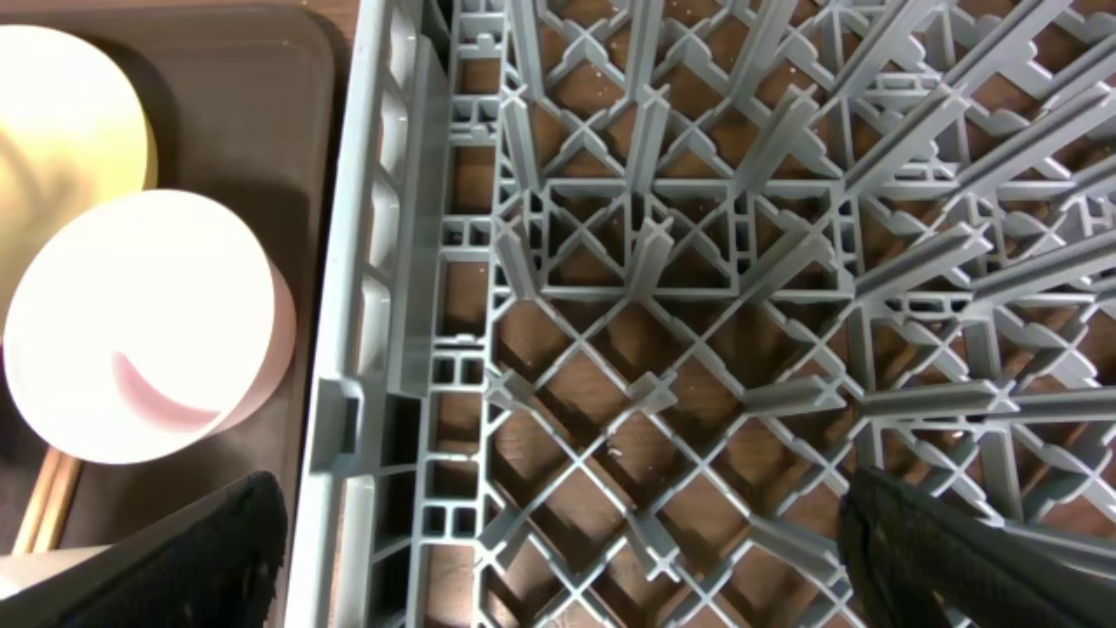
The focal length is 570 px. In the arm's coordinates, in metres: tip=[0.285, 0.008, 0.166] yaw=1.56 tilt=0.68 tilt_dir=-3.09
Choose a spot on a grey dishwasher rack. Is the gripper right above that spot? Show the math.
Grey dishwasher rack: at (698, 262)
Going straight down, the gripper lands at: (574, 480)
Error right in the picture ≈ 0.062 m
Error up in the picture ≈ 0.104 m
Picture right, in the arm's axes = (cos(yaw), sin(yaw)) = (cos(1.56), sin(1.56)) = (0.011, 1.000)
Picture up, in the arm's axes = (-sin(yaw), cos(yaw)) = (-1.000, 0.011)
Move = error right × picture right + error up × picture up = 0.062 × (0.011, 1.000) + 0.104 × (-1.000, 0.011) = (-0.103, 0.063) m
Goal = tip + move = (0.285, 0.008) + (-0.103, 0.063) = (0.182, 0.071) m
Distance to move = √((-0.103)² + 0.063²) = 0.121 m
Lined up (within 0.02 m)? 0.121 ≥ 0.02, so no
